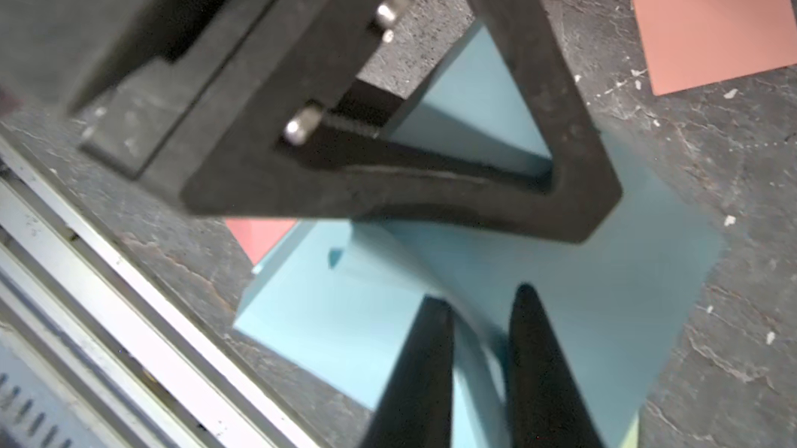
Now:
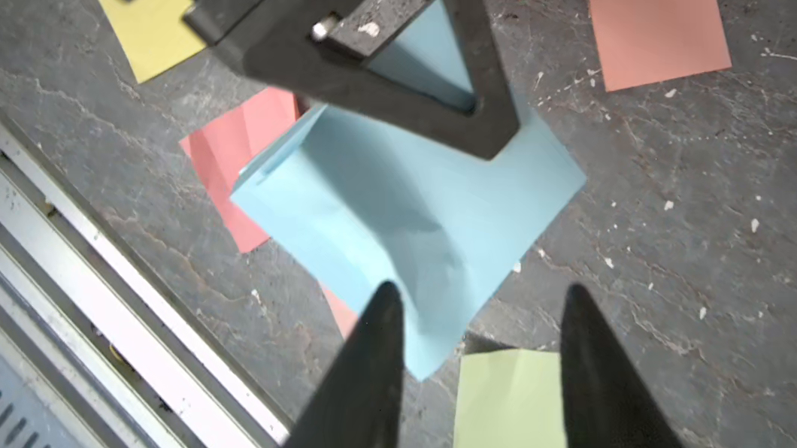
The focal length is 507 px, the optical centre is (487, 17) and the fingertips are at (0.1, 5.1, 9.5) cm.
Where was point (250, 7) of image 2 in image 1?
[175, 122]
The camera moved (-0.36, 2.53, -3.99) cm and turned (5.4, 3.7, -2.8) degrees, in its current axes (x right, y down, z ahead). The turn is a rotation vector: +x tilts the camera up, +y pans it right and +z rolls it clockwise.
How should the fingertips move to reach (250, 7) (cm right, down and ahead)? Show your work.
Match in image 1: (175, 122)
Lens distortion: small
Without the rotation = (175, 122) rotated by (-5.4, -3.7, 2.8) degrees = (113, 161)
Shift in y = 161 - 7 = 154 px
Pixels from centre = 161 - 17 = 144 px
Depth = (focal length · move down - pixels from centre · move ahead) / shift = (507 · 2.53 - 144 · (-3.99)) / 154 = (1282.71 - (-574.56)) / 154 = 1857.27 / 154 = 12.1 cm
Right of the camera = (x - centre x) · depth / focal length = (250 - 487) · 12.1 / 507 = -5.7 cm
Down from the camera = (y - centre y) · depth / focal length = (7 - 17) · 12.1 / 507 = -0.2 cm
From the fingertips = (right, down, depth) - fingertips = (-5.7, -0.2, 12.1) - (0.1, 5.1, 9.5) = (-5.8, -5.3, 2.6) cm
Would closing now pinch that exact spot? no
